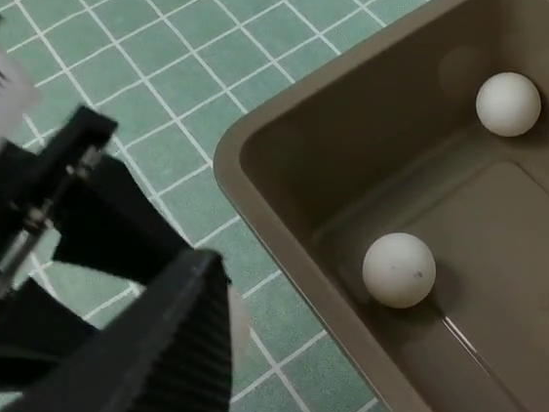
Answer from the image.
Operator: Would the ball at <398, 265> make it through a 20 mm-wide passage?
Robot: No.
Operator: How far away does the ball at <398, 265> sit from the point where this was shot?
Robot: Close to 474 mm.
